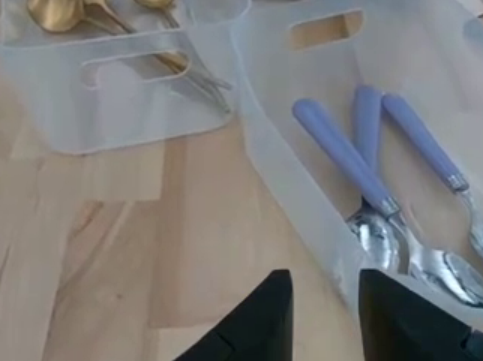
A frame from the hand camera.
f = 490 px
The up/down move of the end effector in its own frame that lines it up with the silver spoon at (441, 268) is 7cm down.
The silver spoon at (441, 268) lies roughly 16cm from the fingertips.
